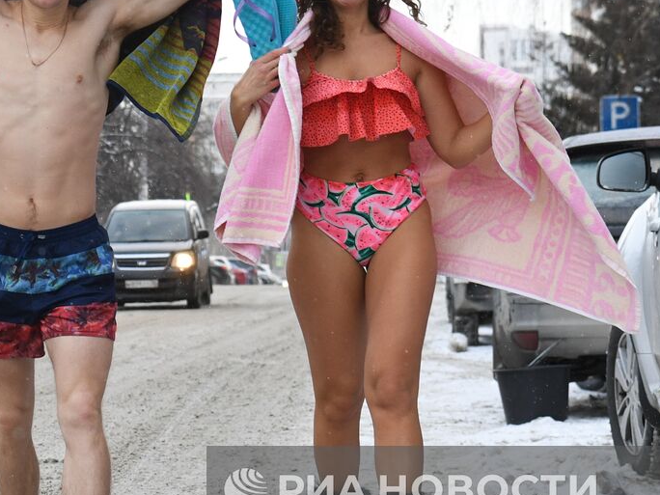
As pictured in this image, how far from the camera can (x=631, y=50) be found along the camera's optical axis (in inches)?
1659

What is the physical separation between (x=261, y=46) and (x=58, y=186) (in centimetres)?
77

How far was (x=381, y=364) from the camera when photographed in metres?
4.82

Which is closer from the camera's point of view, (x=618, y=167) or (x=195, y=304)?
(x=618, y=167)

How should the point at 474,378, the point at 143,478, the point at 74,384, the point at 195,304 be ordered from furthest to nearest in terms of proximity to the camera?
the point at 195,304
the point at 474,378
the point at 143,478
the point at 74,384

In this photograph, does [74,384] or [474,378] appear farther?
[474,378]

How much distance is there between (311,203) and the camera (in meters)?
5.02

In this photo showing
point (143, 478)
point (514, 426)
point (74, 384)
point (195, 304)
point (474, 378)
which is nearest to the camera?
point (74, 384)

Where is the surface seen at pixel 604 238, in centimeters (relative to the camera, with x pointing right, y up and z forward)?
(84, 3, 526)

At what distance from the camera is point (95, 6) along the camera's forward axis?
504cm

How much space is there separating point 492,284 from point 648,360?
5.59 feet

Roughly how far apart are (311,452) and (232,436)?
2.57ft

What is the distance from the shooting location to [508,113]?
5.10m

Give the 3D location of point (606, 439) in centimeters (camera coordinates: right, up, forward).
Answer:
(142, -99, 886)

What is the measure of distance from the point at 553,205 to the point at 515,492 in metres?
2.24

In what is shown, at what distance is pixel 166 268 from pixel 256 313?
2286 millimetres

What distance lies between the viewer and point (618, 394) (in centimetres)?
782

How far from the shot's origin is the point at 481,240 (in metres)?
5.40

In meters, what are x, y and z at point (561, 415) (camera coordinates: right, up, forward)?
(1.28, -0.94, 9.60)

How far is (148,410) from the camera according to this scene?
10845mm

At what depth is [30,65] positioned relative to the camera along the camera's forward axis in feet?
16.0

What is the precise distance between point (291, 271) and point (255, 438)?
4.46 m
